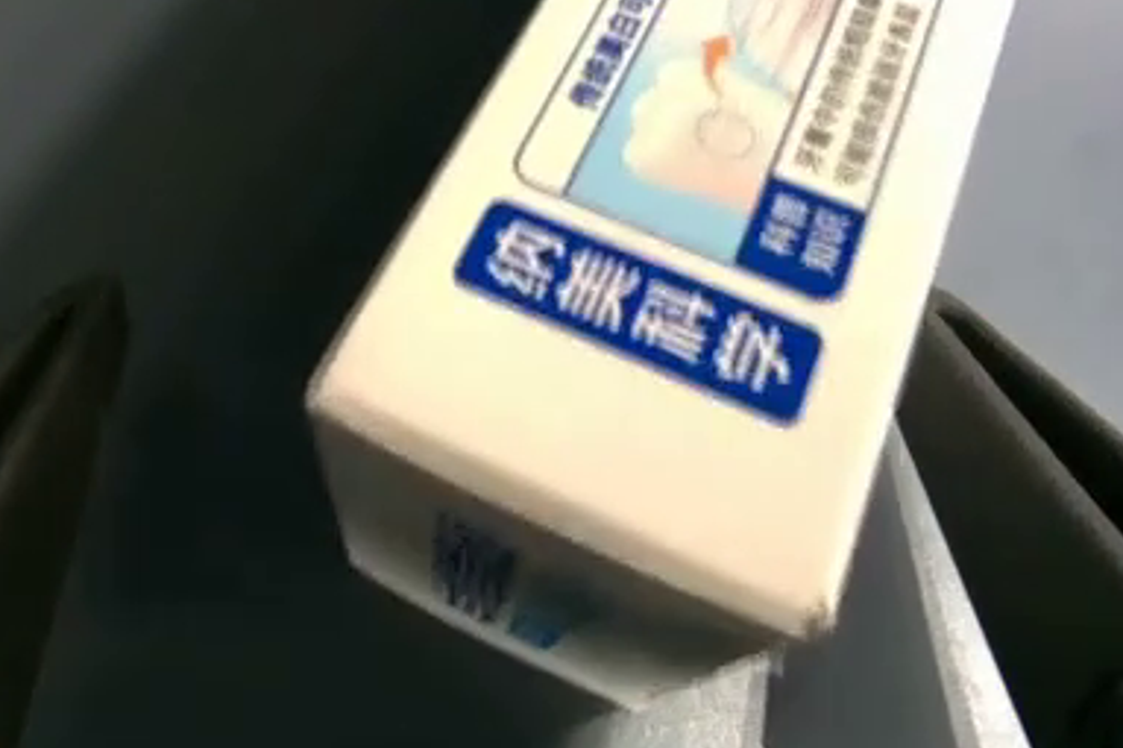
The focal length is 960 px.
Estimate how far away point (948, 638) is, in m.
0.124
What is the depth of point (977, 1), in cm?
9.2
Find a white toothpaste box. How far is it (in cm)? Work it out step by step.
Location: (602, 394)
Edges: (462, 140), (929, 276)
Span in the image = √((929 - 462)² + (276 - 140)²) = 486 px
Actual span ≈ 4.0 cm
Depth = focal length · actual span / span in the image = 960 · 4.0 / 486 = 7.9 cm
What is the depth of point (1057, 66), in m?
0.166
